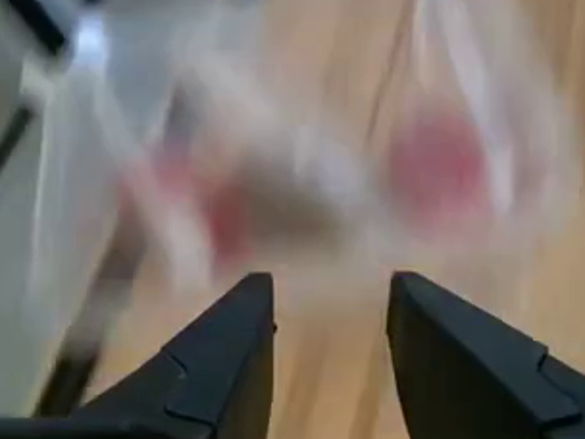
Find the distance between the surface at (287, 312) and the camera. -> 41.5 centimeters or so.
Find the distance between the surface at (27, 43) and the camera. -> 165.4 centimeters or so.
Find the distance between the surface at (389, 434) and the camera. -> 36.5 centimeters or so.
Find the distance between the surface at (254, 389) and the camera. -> 8.2 centimeters or so.
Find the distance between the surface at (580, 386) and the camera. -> 6.8 centimeters or so.
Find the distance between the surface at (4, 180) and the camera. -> 177.0 centimeters or so.
